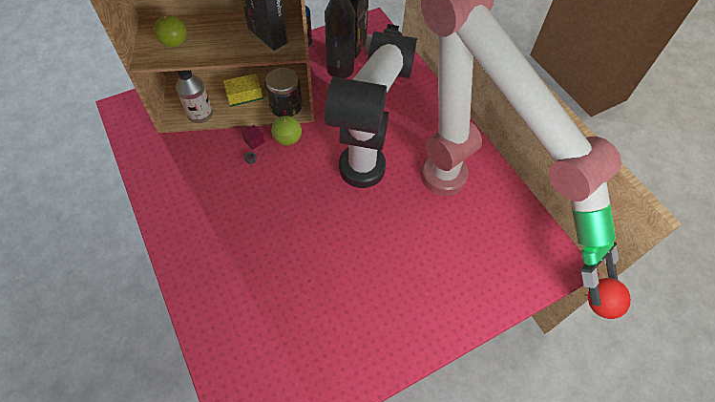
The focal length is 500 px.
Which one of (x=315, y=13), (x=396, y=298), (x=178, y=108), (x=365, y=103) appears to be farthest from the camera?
(x=315, y=13)

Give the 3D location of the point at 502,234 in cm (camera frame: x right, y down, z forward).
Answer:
(32.8, 7.6, 112.0)

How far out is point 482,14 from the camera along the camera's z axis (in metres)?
0.813

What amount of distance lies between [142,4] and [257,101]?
338 mm

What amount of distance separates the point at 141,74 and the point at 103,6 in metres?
0.203

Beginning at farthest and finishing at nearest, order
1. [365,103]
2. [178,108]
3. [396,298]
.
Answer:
[178,108], [396,298], [365,103]

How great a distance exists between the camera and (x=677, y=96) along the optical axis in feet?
7.094

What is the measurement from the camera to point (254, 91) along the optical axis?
4.147 feet

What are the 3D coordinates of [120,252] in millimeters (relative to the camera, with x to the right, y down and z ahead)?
(-820, 179, 1730)

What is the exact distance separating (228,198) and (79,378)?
850 mm

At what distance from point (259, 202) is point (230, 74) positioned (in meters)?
0.409

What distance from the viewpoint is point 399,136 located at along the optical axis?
1256 millimetres

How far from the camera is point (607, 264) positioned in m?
0.960

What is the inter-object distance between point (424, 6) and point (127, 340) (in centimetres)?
135.8

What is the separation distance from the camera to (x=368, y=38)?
1264 millimetres

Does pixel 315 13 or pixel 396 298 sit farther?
pixel 315 13

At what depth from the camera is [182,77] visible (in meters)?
1.140

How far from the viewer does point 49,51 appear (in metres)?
2.217

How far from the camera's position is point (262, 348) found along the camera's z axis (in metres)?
0.981

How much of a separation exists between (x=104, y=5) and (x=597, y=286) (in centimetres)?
106.7

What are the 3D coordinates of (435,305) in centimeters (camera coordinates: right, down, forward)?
(16.3, 21.6, 103.2)
